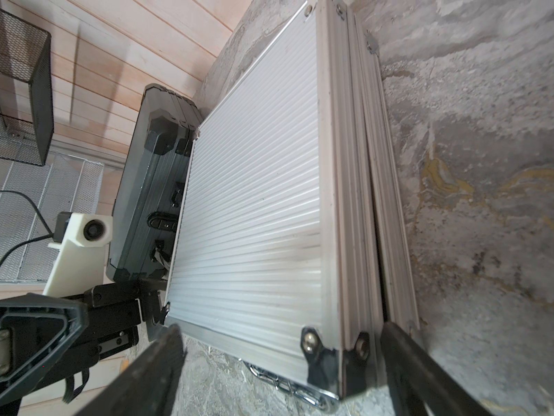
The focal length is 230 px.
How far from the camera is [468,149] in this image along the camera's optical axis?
0.12 meters

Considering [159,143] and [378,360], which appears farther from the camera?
[159,143]

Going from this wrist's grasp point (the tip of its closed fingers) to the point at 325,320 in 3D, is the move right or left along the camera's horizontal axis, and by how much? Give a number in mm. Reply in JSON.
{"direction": "right", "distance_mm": 18}

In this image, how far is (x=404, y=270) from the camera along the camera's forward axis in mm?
128

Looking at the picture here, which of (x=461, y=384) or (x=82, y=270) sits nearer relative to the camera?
(x=461, y=384)

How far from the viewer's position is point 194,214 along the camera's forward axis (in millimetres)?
250

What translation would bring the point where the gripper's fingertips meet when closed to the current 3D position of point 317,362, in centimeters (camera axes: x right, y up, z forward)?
(1.4, -1.2, 0.3)

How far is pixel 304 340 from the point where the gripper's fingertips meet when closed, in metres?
0.01

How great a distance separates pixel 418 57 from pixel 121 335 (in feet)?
1.16

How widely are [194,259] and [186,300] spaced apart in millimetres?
35

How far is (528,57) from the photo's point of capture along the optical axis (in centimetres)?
10.8

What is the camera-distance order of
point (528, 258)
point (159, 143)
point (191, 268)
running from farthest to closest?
point (159, 143) → point (191, 268) → point (528, 258)

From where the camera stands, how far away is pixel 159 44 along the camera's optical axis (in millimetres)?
482

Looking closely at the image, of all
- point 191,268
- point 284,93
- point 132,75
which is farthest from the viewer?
point 132,75

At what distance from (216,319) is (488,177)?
0.18 metres

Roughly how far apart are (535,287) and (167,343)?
0.15m

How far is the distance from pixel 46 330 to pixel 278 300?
0.18m

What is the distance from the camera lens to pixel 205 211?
230mm

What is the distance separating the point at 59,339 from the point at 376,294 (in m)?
0.21

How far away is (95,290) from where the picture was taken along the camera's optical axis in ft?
0.78

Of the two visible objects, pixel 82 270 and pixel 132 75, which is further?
pixel 132 75

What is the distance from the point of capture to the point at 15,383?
16.3 cm

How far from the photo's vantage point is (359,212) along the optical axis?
11.7cm

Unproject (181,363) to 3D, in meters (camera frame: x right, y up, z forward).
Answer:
(-0.039, -0.059, 0.096)

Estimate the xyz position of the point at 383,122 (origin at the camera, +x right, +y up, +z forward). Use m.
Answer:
(0.071, 0.053, 0.152)

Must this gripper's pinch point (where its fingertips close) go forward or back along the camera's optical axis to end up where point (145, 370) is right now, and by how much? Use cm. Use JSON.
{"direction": "back", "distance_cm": 2.3}

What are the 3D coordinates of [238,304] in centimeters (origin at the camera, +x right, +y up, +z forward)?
(-2.5, -5.9, 15.4)
